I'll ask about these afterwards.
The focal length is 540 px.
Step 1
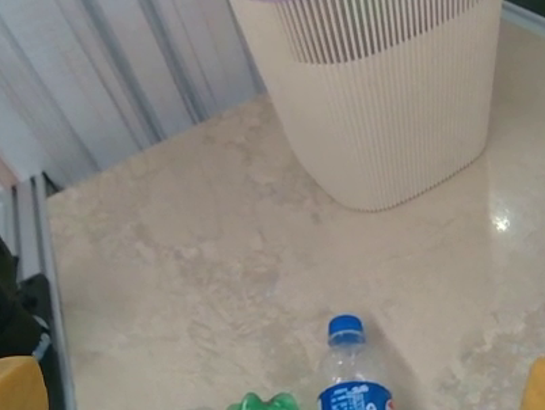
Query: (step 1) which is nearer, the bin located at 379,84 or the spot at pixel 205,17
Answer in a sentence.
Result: The bin located at 379,84 sits closer.
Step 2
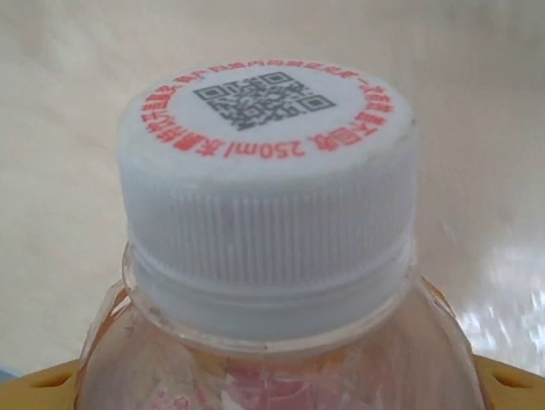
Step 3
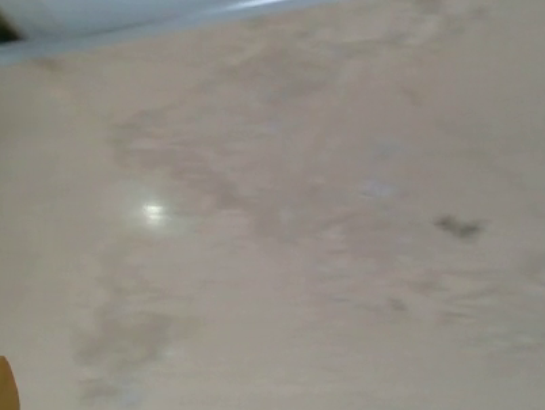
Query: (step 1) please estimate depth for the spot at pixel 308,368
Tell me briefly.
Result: Around 18.8 inches.
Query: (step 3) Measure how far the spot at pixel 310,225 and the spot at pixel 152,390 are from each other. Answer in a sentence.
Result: I get 6.9 inches.
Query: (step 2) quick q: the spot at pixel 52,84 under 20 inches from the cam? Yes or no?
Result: yes
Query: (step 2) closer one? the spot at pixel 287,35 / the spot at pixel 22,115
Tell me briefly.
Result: The spot at pixel 287,35.
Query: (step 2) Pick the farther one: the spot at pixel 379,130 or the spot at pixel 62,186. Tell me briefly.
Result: Looks like the spot at pixel 62,186.
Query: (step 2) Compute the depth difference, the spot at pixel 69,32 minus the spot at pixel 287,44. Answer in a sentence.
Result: I'd say 1.4 inches.
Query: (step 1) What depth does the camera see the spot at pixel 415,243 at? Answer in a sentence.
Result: The spot at pixel 415,243 sits about 21.2 inches away.
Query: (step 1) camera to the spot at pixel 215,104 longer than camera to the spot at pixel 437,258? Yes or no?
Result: yes
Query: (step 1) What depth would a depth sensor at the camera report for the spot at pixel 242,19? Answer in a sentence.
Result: I'd say 18.9 inches.
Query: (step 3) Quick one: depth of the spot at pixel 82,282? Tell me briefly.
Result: Somewhere near 18.8 inches.
